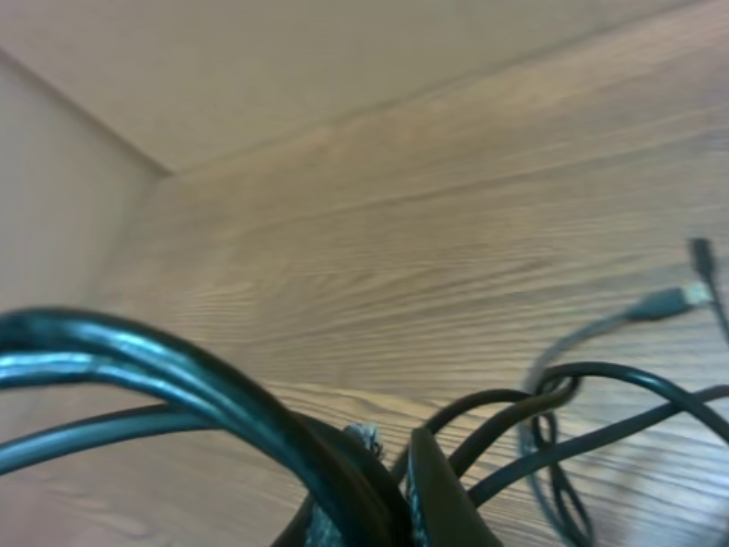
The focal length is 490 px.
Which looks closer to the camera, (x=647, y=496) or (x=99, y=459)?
(x=647, y=496)

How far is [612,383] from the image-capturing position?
30.6cm

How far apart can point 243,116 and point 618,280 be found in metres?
0.614

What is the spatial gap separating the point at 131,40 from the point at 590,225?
658mm

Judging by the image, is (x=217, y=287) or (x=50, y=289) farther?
(x=50, y=289)

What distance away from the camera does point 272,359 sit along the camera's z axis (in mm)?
532

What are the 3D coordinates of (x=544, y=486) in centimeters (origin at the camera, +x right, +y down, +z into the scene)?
(11.4, 13.5, 30.3)

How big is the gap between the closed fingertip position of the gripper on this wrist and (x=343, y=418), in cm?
35.0

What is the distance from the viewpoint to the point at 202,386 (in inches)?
2.54

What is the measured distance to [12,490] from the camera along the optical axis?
757 millimetres

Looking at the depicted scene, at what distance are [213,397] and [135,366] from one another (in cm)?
1.1

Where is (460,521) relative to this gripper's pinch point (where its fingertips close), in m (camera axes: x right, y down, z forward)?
(0.005, -0.004, -0.035)

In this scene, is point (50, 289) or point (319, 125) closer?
point (319, 125)

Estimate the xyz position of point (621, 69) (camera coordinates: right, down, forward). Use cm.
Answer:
(23.3, -18.5, 42.5)

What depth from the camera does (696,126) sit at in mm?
353

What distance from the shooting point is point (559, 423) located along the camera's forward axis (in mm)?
315

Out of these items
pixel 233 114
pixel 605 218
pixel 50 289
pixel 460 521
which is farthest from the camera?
pixel 50 289

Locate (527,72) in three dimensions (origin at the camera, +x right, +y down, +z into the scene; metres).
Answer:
(0.172, -0.211, 0.502)

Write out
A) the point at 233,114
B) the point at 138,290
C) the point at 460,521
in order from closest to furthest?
the point at 460,521, the point at 233,114, the point at 138,290

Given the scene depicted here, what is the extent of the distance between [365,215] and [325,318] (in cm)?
12.6

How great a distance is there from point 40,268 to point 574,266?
88.1 centimetres

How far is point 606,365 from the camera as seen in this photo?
308 millimetres

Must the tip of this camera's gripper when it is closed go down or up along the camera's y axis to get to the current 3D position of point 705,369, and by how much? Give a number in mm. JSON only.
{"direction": "down", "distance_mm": 23}

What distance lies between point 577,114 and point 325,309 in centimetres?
30.7

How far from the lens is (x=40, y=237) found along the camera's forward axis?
884 millimetres

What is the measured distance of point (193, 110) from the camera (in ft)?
2.616

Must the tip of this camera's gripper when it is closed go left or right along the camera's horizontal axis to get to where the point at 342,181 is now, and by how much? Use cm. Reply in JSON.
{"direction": "left", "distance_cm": 3.3}
